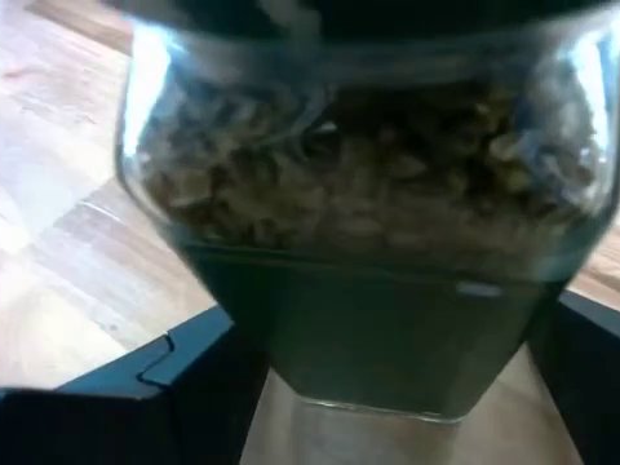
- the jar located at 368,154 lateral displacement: 0.4 inches to the left.
